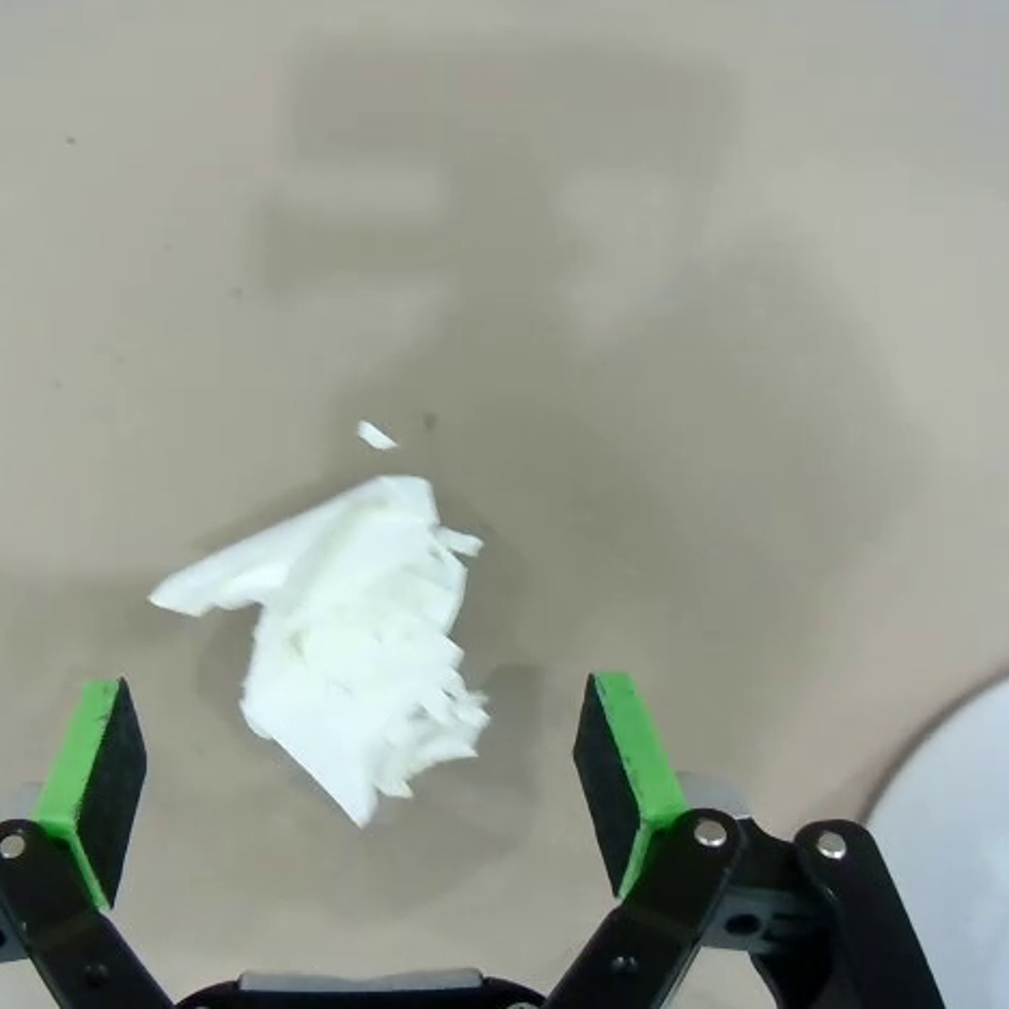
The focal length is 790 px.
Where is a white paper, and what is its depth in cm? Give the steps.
Pixel: (356, 583)
Edges: (285, 522), (436, 761)
Span in the image = sqrt((436 - 285)^2 + (761 - 522)^2) = 283 px
Actual span: about 5.2 cm
Depth = focal length * actual span / span in the image = 790 * 5.2 / 283 = 14.5 cm
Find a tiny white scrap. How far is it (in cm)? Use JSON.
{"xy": [371, 436], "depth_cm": 14.7}
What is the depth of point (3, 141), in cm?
12.7
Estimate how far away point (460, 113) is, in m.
0.125
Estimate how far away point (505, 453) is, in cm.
14.7
